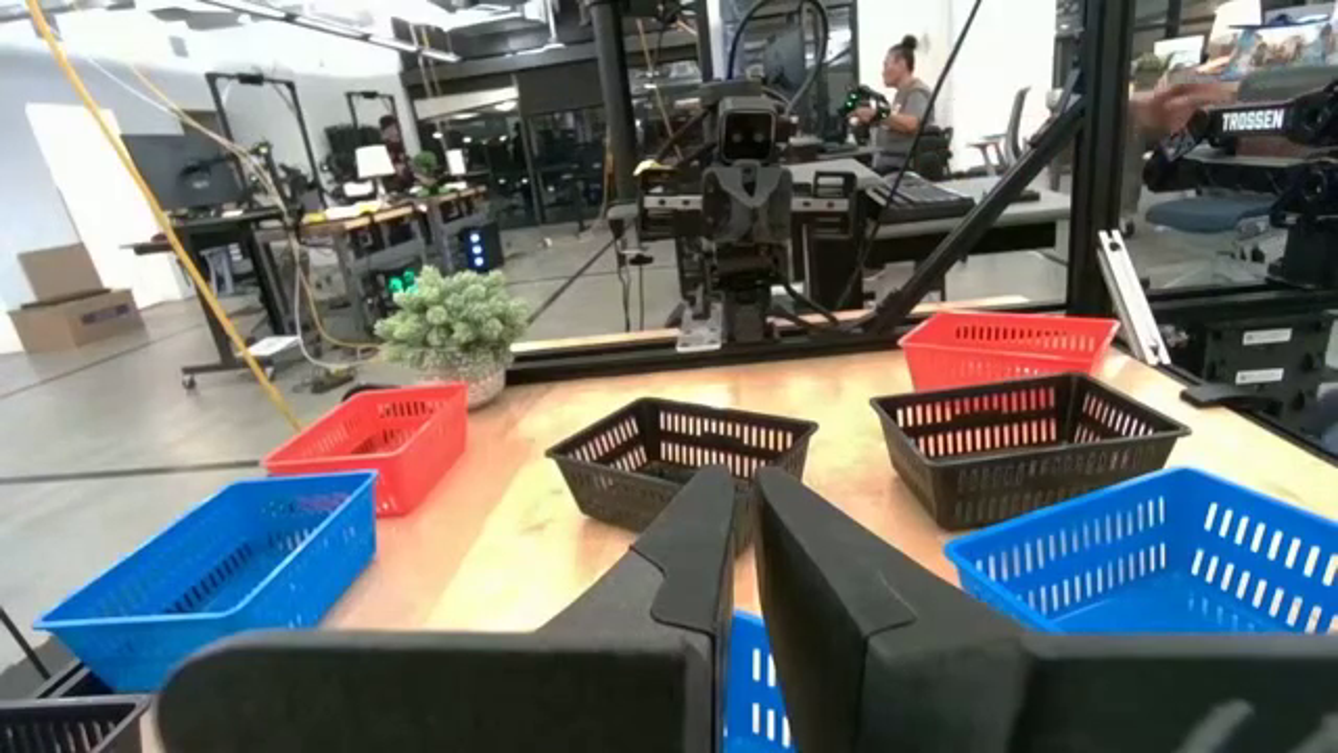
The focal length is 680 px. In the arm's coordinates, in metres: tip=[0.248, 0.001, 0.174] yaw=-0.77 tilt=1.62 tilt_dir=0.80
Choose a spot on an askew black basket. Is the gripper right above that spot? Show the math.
Askew black basket: pixel (619, 477)
Spot straight below the gripper: below the image
Offset right in the image ~ -0.064 m
Offset up in the image ~ 0.299 m
Image right, in the arm's axes = (cos(yaw), sin(yaw)) = (cos(-0.77), sin(-0.77)) = (0.718, -0.696)
Image up, in the arm's axes = (-sin(yaw), cos(yaw)) = (0.696, 0.718)
Move = offset right * image right + offset up * image up = -0.064 * (0.718, -0.696) + 0.299 * (0.696, 0.718) = (0.162, 0.259) m
Goal = tip + move = (0.248, 0.001) + (0.162, 0.259) = (0.410, 0.260) m
Length of the move = sqrt(0.162**2 + 0.259**2) = 0.305 m
Lined up (within 0.02 m)? 0.305 >= 0.02, so no
